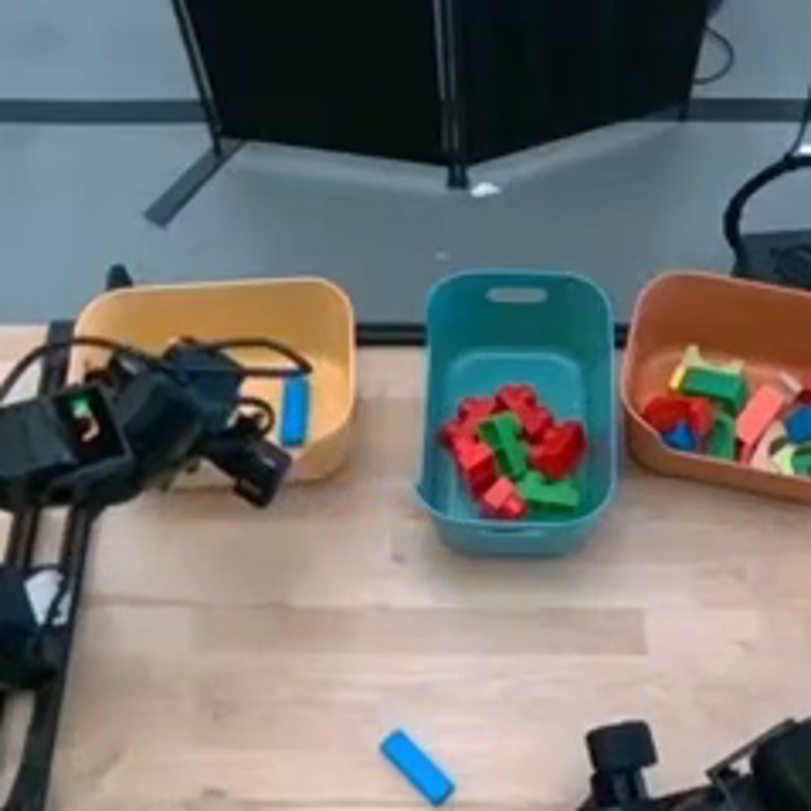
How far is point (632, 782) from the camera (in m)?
0.887
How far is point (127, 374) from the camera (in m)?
0.917
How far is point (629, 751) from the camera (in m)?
0.886
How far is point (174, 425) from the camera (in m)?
0.790
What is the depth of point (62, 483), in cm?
76.0
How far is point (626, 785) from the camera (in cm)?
89.4
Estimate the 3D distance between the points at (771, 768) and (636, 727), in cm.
16.4
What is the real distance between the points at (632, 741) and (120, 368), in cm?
53.2
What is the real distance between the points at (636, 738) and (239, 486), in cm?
39.4
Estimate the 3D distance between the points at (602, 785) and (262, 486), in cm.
37.6
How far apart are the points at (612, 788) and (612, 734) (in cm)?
4.3
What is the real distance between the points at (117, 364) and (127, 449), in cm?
16.5
